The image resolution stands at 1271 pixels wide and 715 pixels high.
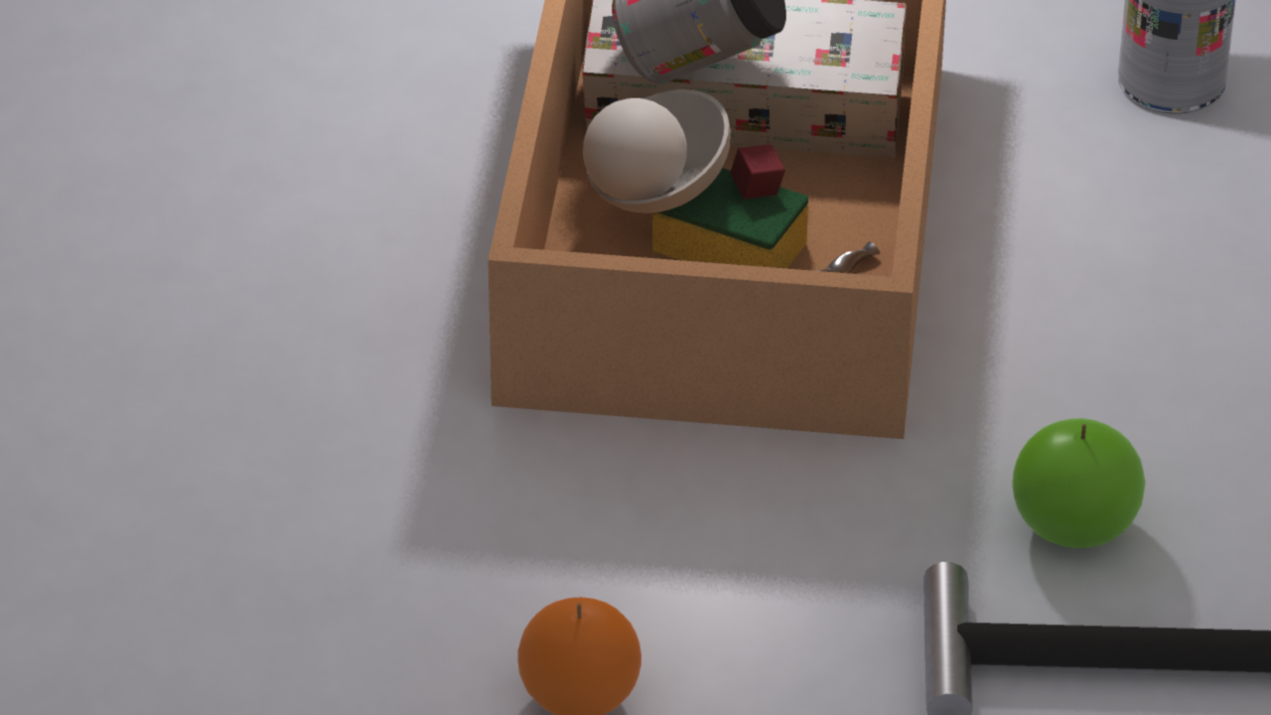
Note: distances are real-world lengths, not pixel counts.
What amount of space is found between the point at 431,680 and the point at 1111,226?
605 mm

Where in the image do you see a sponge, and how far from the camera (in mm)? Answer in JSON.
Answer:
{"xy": [734, 226], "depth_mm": 2863}

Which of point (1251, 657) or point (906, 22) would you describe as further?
point (906, 22)

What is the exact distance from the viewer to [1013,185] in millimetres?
2966

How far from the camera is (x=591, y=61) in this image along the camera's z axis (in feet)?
9.65

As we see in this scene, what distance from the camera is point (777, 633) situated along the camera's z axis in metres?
2.65

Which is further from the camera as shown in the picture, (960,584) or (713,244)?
(713,244)

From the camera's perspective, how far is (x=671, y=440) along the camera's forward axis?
277.4 cm

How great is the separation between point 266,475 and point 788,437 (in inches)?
12.84

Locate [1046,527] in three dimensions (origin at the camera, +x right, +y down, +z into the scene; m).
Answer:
(0.247, 0.102, 2.671)

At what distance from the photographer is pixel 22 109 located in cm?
302.2

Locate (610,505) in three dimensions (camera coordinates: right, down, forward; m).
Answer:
(-0.016, 0.091, 2.729)

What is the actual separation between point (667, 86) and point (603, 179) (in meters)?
0.13

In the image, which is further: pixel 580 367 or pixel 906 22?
pixel 906 22

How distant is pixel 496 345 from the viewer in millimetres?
2763

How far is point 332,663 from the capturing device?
262.5 cm

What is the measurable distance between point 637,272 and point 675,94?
223 millimetres

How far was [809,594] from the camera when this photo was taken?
2.67 metres
